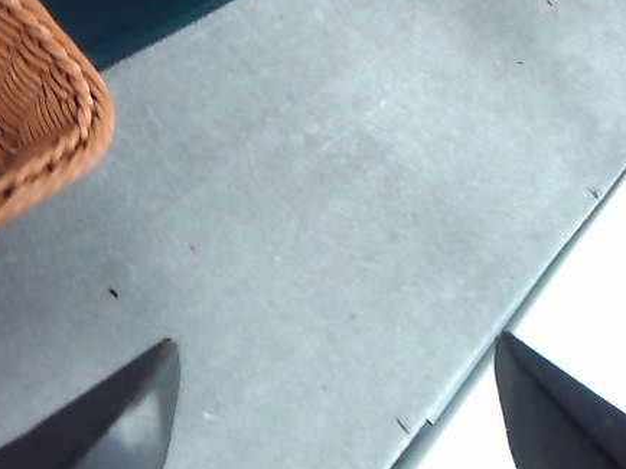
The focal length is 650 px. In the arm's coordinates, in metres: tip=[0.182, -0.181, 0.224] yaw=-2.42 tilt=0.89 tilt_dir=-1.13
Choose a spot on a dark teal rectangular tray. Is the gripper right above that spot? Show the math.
Dark teal rectangular tray: at (113, 12)
Spot straight below the gripper: (197, 466)
Gap right in the image ~ -0.069 m
Gap up in the image ~ 0.227 m
Image right, in the arm's axes = (cos(yaw), sin(yaw)) = (cos(-2.42), sin(-2.42)) = (-0.751, -0.661)
Image up, in the arm's axes = (-sin(yaw), cos(yaw)) = (0.661, -0.751)
Move = gap right * image right + gap up * image up = -0.069 * (-0.751, -0.661) + 0.227 * (0.661, -0.751) = (0.202, -0.125) m
Goal = tip + move = (0.182, -0.181) + (0.202, -0.125) = (0.384, -0.306) m
Distance to move = sqrt(0.202**2 + (-0.125)**2) = 0.238 m
Lined up (within 0.02 m)? 0.238 >= 0.02, so no
